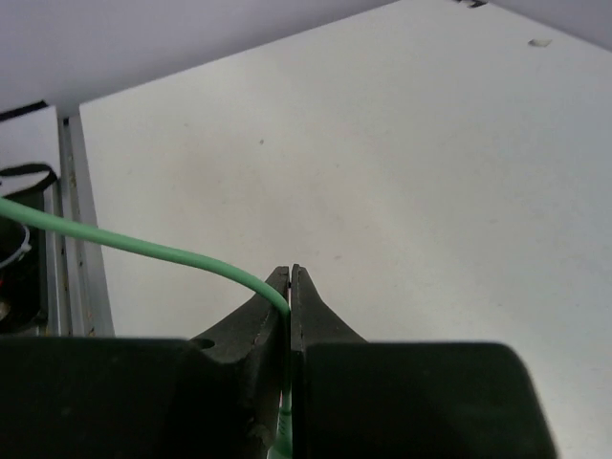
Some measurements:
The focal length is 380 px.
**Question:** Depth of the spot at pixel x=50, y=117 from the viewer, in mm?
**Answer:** 554 millimetres.

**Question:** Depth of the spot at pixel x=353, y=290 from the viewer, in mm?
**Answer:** 323 millimetres.

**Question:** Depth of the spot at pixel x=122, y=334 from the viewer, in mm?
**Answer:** 319 millimetres.

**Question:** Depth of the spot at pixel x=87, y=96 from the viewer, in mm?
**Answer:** 596 millimetres.

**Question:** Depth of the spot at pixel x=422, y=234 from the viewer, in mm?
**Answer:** 352 millimetres.

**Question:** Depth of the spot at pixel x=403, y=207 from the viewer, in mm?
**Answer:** 376 millimetres.

